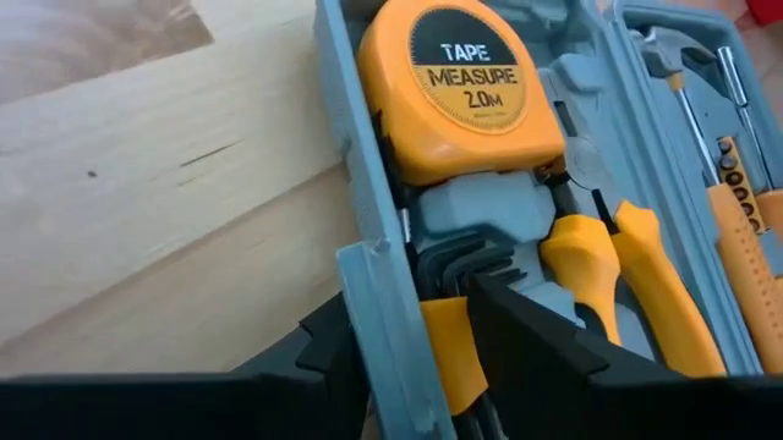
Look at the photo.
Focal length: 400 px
If the end effector should aim straight at the tape measure, what in-plane move is needed? Round it. Answer in a sentence.

Correction is 0 inches right and 2 inches up.

Before grasping the case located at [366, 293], should you move the gripper right? Write 1 for yes and 0 for no.

0

